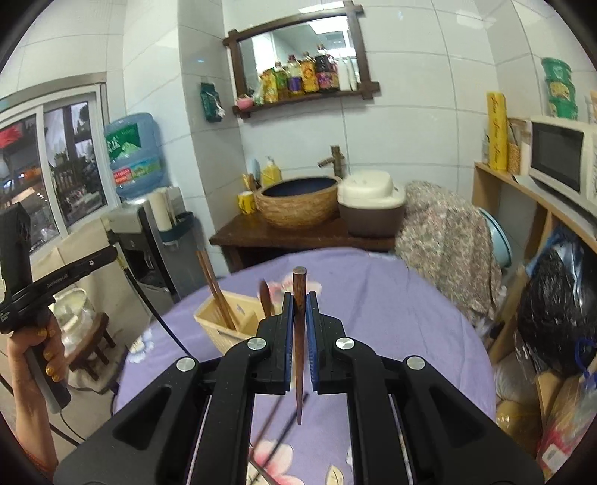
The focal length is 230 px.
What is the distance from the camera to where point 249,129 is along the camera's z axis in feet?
3.858

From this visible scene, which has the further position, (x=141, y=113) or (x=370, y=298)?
(x=141, y=113)

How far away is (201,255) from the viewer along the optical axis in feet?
1.153

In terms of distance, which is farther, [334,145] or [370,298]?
[334,145]

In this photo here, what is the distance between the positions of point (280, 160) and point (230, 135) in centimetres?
31.3

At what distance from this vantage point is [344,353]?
0.073 metres

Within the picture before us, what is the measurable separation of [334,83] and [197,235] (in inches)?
39.65

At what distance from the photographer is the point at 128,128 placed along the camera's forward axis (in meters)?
0.691

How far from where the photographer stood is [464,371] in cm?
27.9

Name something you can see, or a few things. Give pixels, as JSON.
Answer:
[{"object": "holder", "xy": [220, 325]}, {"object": "brown chopstick", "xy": [299, 336]}]

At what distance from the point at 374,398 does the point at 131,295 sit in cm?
139.9

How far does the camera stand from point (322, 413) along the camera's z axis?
0.952ft

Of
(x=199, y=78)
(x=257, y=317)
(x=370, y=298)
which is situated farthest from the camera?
(x=199, y=78)

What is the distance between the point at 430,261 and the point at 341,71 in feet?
2.938

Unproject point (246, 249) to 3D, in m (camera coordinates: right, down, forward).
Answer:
(-0.252, 0.040, 1.079)

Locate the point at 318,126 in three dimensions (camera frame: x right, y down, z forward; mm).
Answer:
(101, -584, 1070)

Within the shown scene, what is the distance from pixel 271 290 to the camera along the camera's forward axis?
597 mm

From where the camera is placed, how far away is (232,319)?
0.379 meters
